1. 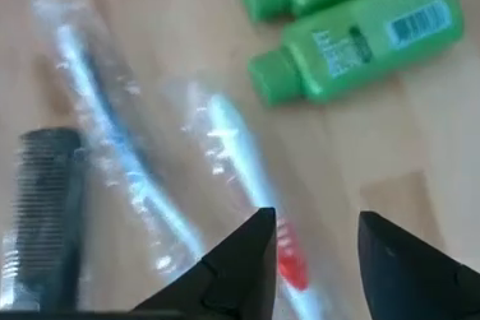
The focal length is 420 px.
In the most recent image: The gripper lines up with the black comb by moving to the left.
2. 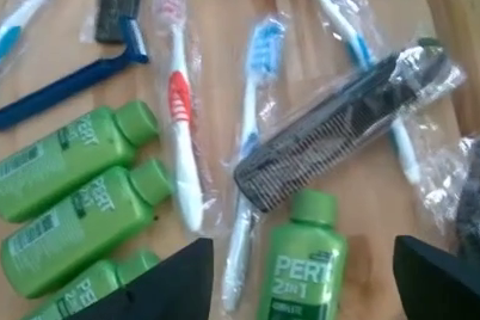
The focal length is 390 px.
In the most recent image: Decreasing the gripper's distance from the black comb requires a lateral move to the right.
